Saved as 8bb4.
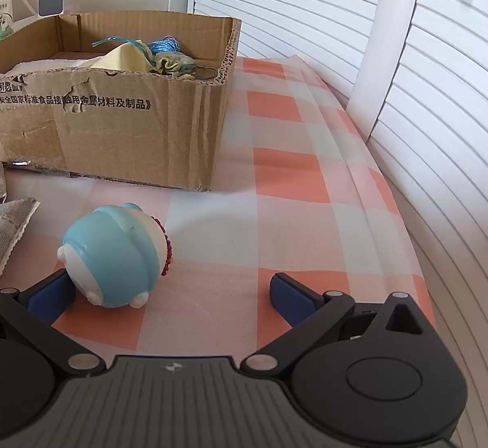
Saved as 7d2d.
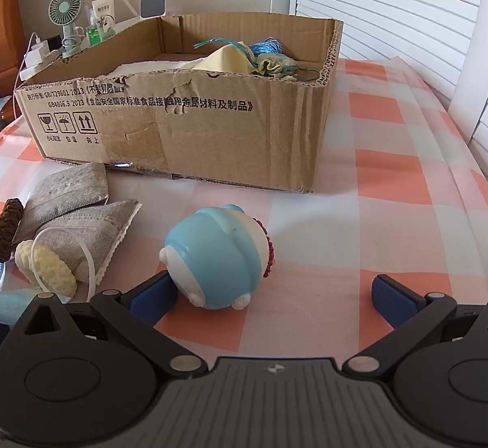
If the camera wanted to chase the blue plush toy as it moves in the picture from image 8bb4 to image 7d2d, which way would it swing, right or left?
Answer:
Right
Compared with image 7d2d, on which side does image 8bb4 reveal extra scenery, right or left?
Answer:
Right
